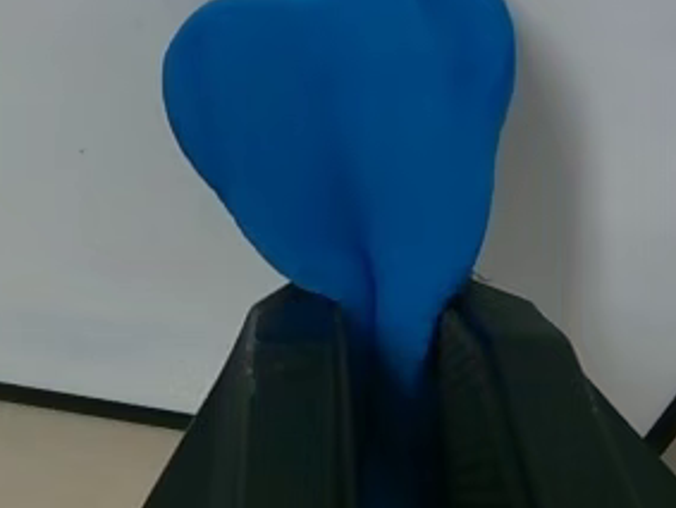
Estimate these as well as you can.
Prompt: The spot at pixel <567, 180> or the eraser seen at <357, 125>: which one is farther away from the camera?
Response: spot at pixel <567, 180>

